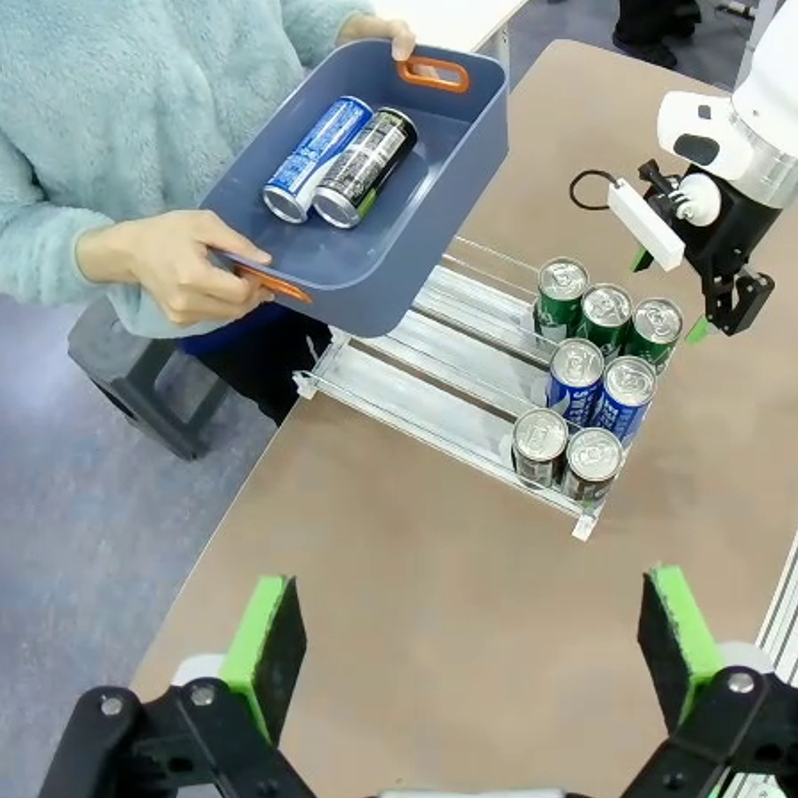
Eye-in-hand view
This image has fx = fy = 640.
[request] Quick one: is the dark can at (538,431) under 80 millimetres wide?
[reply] yes
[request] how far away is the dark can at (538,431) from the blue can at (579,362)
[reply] Roughly 76 millimetres.
